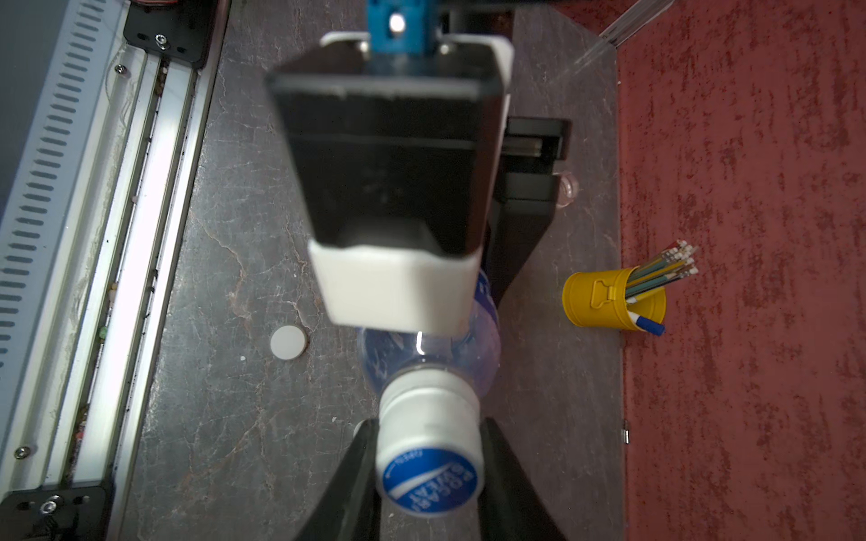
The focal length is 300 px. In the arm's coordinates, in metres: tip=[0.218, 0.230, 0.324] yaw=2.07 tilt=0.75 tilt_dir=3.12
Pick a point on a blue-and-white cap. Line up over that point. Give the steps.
Blue-and-white cap: pixel (430, 477)
Where the gripper would land: (429, 438)
Gap right in the image ≈ -0.010 m
Gap up in the image ≈ -0.001 m
Image right, in the arm's axes = (cos(yaw), sin(yaw)) = (cos(2.07), sin(2.07)) = (-0.479, 0.878)
Image up, in the arm's axes = (-sin(yaw), cos(yaw)) = (-0.878, -0.479)
Move = gap right × image right + gap up × image up = -0.010 × (-0.479, 0.878) + (-0.001) × (-0.878, -0.479) = (0.006, -0.008) m
New position = tip + move = (0.218, 0.230) + (0.006, -0.008) = (0.224, 0.222) m
Length of the move = √(0.006² + (-0.008)²) = 0.010 m
Lined up to begin with (within 0.02 m)? 0.010 < 0.02, so yes
